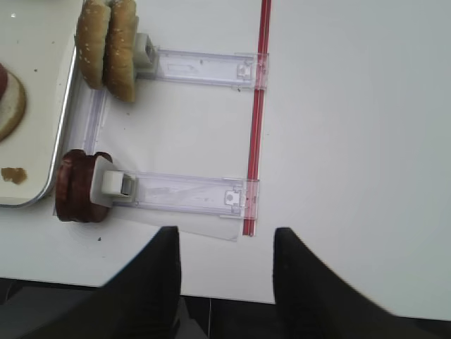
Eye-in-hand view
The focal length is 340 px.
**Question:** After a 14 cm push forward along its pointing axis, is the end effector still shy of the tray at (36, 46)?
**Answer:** yes

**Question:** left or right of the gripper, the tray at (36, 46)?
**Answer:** Left.

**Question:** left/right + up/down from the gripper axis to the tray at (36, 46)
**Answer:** Left by 19.8 cm, up by 5.0 cm.

